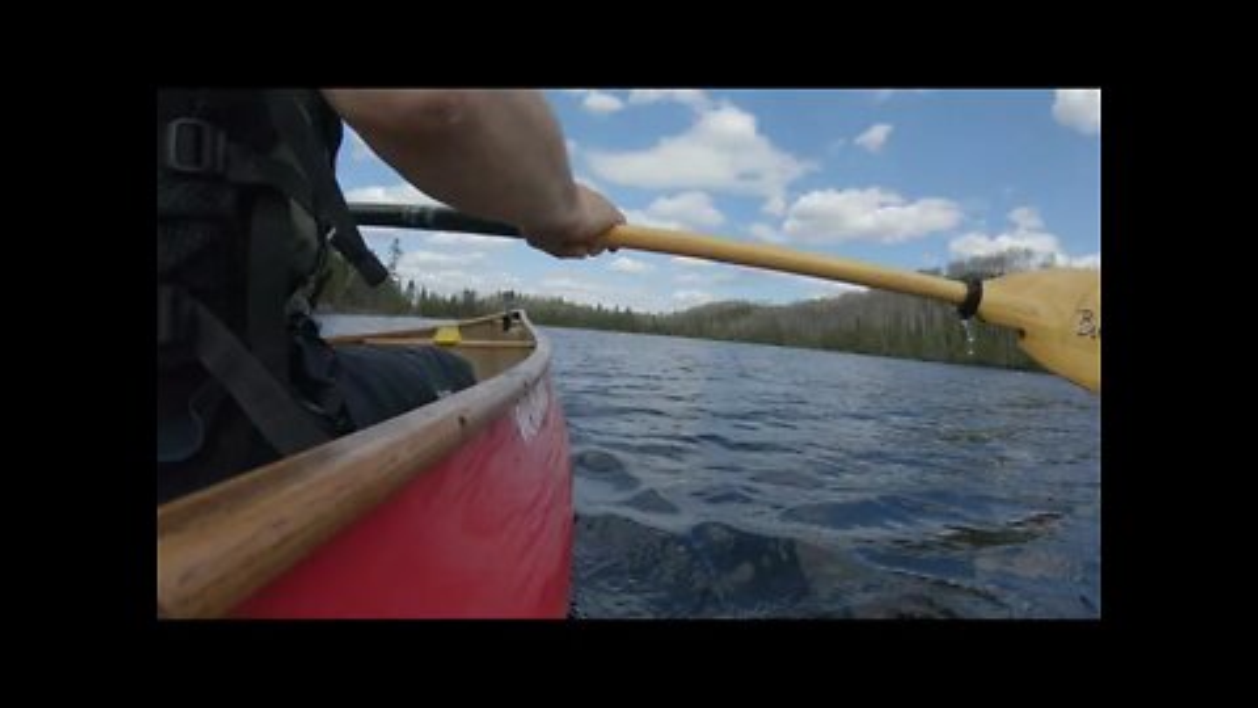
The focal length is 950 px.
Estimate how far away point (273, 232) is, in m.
1.263
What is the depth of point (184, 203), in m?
1.218
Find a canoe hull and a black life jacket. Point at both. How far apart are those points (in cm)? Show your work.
Canoe hull: at (452, 536), depth ≈ 152.0 cm
Black life jacket: at (242, 268), depth ≈ 125.9 cm
Gap in the image plane ≈ 46.6 cm
Depth gap = 152.0 - 125.9 = 26.1 cm
Total distance = sqrt(gap in the image plane^2 + depth gap^2) = sqrt(46.6^2 + 26.1^2) = 53.4 cm
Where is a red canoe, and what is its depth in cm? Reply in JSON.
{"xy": [394, 507], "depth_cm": 133.4}
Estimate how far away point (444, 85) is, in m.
1.193
